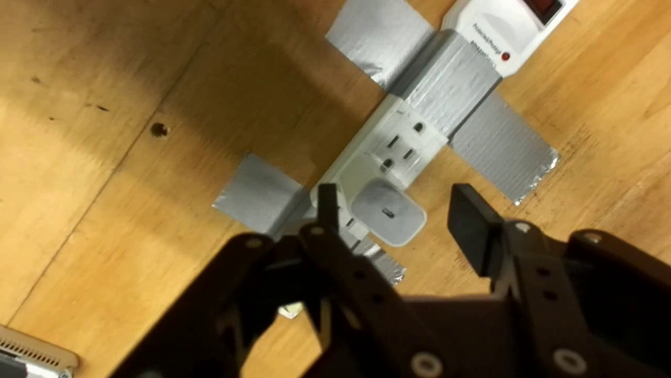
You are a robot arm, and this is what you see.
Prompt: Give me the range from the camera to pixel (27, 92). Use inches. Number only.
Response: 9.2

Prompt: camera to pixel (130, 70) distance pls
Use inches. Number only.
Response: 9.3

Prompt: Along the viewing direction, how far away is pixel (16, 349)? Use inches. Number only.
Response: 10.9

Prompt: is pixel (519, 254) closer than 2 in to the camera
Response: no

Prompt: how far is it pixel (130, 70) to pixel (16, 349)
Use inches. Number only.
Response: 8.6

